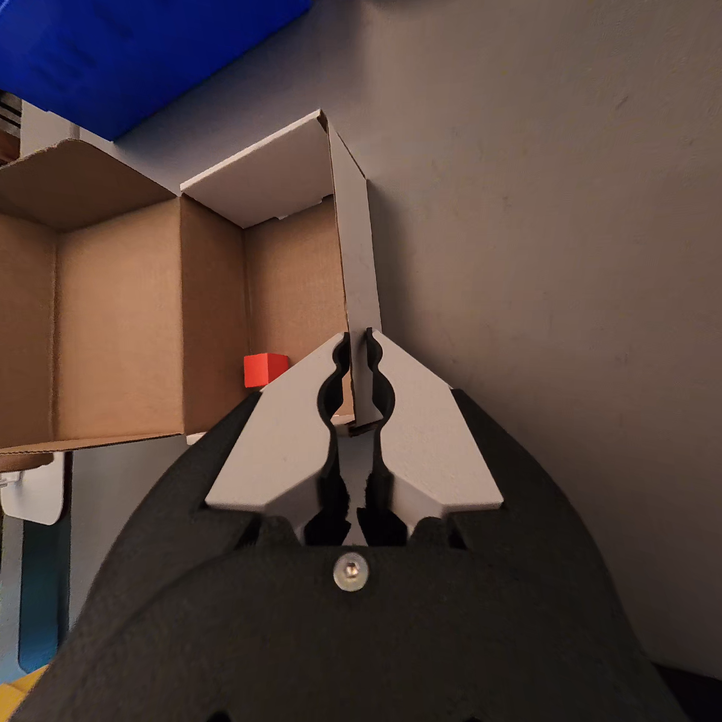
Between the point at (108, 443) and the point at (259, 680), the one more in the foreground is the point at (259, 680).
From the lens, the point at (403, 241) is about eighteen centimetres away.
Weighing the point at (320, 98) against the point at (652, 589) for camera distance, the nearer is the point at (652, 589).
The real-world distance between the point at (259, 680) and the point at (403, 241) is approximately eighteen centimetres.
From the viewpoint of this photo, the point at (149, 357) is eighteen centimetres away.
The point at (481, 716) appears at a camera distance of four centimetres.
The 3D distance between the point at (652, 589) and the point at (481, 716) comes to fourteen centimetres.
